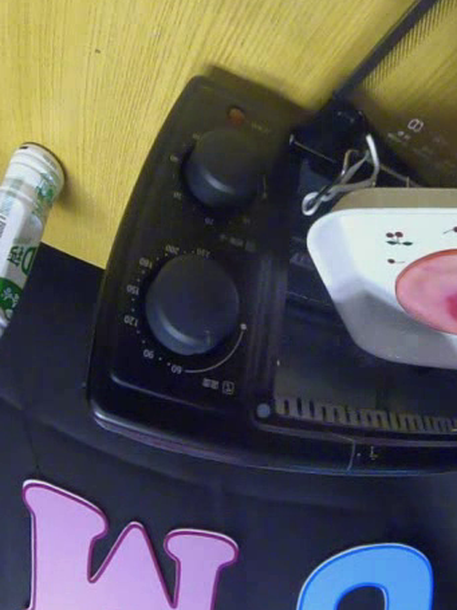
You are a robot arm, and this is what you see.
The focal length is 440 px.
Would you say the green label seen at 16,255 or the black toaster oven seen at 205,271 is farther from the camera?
The green label is more distant.

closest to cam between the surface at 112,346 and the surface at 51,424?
The surface at 112,346, I think.

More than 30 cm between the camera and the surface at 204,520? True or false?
true

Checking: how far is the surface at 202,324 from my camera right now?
Approximately 15.3 cm.

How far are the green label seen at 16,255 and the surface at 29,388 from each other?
Estimated: 36.5 cm.

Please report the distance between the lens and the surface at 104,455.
About 60.4 cm.

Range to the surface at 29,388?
60.3 cm or so.

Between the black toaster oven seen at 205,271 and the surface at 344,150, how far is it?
Approximately 11.6 cm.

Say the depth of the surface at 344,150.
21.0 cm from the camera.

